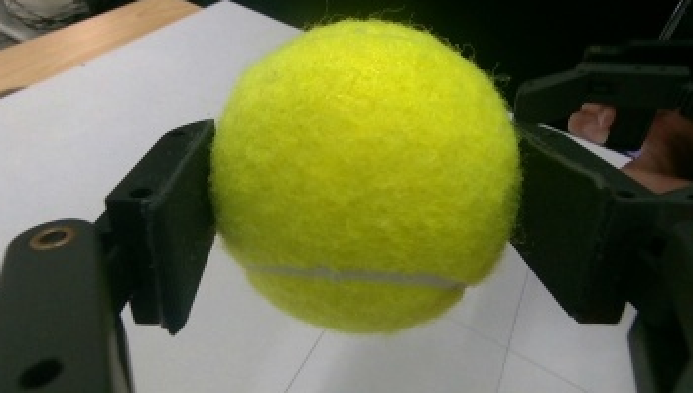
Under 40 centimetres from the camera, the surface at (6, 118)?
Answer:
Yes
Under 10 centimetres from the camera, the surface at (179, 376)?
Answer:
No
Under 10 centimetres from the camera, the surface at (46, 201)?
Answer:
No
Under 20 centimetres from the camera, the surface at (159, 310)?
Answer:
Yes
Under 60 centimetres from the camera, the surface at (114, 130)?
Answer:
Yes
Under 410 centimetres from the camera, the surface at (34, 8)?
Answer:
Yes
